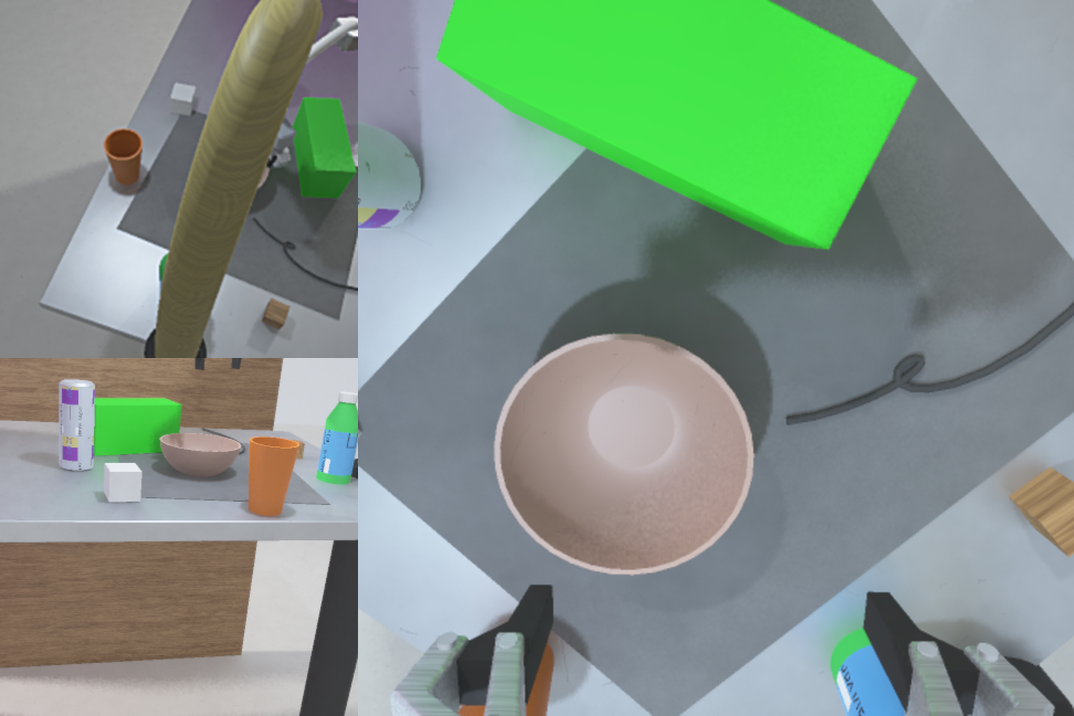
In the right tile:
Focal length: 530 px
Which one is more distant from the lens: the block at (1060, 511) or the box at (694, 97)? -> block
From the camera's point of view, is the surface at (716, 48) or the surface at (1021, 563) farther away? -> surface at (1021, 563)
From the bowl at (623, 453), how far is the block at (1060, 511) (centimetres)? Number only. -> 25.0
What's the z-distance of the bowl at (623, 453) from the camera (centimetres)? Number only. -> 31.4
